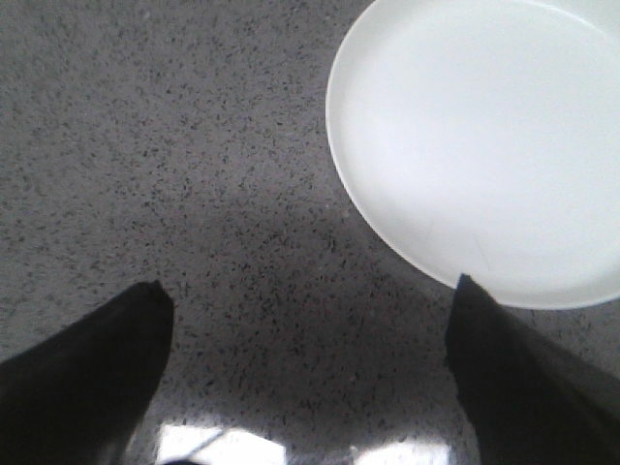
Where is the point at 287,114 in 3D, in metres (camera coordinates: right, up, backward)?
(-0.013, 0.052, -0.257)

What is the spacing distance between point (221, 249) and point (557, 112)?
0.616ft

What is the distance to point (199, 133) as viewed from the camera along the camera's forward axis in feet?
0.835

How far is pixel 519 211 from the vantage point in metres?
0.234

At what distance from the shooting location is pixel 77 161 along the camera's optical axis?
0.252 metres

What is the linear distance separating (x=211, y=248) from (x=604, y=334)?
0.186 m

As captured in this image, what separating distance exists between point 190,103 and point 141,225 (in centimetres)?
7.2

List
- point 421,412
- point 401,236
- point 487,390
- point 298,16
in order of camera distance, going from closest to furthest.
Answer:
point 487,390 < point 421,412 < point 401,236 < point 298,16

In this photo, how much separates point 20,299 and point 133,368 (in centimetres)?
17.1

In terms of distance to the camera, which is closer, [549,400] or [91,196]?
[549,400]

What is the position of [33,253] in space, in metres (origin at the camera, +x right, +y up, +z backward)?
(-0.137, -0.021, -0.237)

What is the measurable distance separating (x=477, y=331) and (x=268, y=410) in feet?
0.451

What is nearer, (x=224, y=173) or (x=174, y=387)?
(x=174, y=387)

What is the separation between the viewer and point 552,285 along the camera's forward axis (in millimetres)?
223

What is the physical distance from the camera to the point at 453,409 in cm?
20.8

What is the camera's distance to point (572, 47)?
0.263 meters

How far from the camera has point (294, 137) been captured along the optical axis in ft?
0.830

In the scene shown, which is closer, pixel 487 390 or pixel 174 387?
pixel 487 390

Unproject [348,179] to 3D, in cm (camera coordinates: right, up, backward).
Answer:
(1.8, 1.5, -22.9)

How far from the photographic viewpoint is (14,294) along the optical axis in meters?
0.230

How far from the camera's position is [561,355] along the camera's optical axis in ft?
0.281

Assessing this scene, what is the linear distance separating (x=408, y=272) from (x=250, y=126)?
11.2cm

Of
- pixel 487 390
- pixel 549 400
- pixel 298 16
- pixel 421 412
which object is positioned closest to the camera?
pixel 549 400
